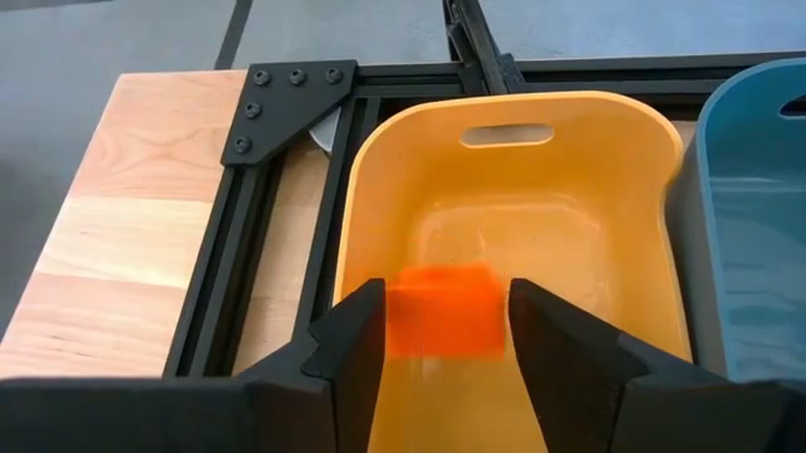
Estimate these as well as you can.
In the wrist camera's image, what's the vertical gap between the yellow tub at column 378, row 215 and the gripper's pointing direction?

up by 0.7 cm

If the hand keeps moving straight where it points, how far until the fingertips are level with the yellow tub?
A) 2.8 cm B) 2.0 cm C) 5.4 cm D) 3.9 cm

C) 5.4 cm

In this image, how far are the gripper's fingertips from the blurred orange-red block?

0.7 cm

